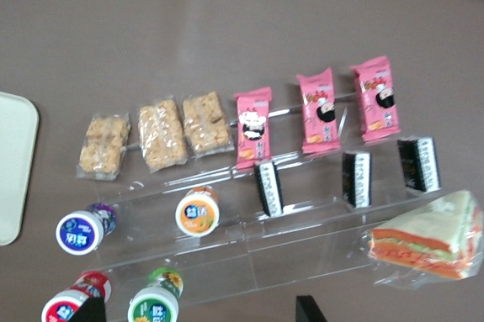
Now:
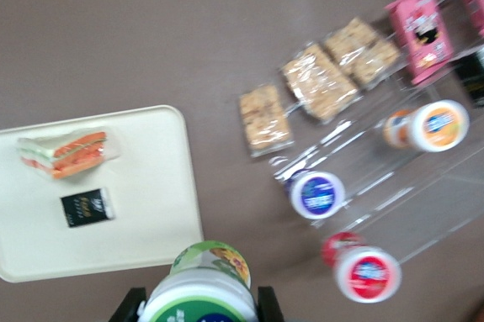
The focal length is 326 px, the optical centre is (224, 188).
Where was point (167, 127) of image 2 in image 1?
[21, 118]
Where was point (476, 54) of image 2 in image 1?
[259, 167]
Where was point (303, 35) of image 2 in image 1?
[171, 87]
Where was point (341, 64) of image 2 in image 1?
[184, 126]
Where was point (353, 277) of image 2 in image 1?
[52, 313]
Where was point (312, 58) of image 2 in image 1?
[163, 111]
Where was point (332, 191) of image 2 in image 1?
[89, 234]
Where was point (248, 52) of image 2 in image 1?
[118, 82]
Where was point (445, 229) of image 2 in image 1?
[235, 299]
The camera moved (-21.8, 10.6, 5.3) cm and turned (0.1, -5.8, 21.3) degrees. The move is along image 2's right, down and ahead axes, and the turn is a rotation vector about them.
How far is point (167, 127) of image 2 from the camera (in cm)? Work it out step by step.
In image 1: (21, 118)
Lens distortion: small
Corrected for the turn = (21, 118) rotated by (-0.1, 5.8, -21.3) degrees = (53, 191)
Shift in x = 53 - 167 = -114 px
Pixels from centre = 53 - 224 = -171 px
Depth = (focal length · move right - pixels from centre · move ahead) / shift = (326 · (-21.8) - (-171) · 5.3) / (-114) = (-7106.8 - (-906.3)) / (-114) = -6200.5 / (-114) = 54.4 cm
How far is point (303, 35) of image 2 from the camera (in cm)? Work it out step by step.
In image 1: (171, 87)
Lens distortion: small
Corrected for the turn = (171, 87) rotated by (-0.1, 5.8, -21.3) degrees = (171, 109)
Shift in x = 171 - 303 = -132 px
Pixels from centre = 171 - 224 = -53 px
Depth = (focal length · move right - pixels from centre · move ahead) / shift = (326 · (-21.8) - (-53) · 5.3) / (-132) = (-7106.8 - (-280.9)) / (-132) = -6825.9 / (-132) = 51.7 cm
